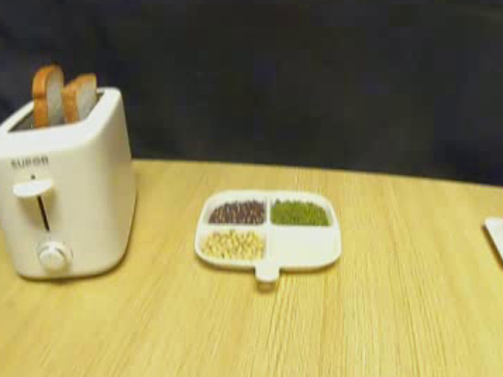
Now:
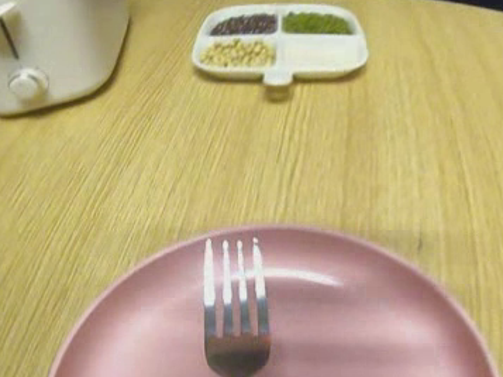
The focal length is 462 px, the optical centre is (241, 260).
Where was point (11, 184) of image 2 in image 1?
[39, 343]
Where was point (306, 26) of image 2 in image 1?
[290, 216]
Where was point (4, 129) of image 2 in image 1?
[28, 289]
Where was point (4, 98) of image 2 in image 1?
[32, 264]
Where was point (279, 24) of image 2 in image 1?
[267, 214]
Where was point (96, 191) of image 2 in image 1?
[115, 360]
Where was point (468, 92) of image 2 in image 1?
[424, 274]
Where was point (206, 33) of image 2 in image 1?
[205, 219]
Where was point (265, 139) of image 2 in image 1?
[256, 326]
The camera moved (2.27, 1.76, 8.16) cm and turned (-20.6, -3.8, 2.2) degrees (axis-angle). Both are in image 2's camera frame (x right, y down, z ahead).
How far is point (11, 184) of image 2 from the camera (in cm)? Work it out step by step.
Match in image 1: (39, 343)
Lens distortion: too large to triangulate
Depth: about 33.2 cm
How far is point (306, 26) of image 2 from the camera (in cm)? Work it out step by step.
Match in image 1: (290, 216)
Lens distortion: too large to triangulate
Depth: about 42.5 cm
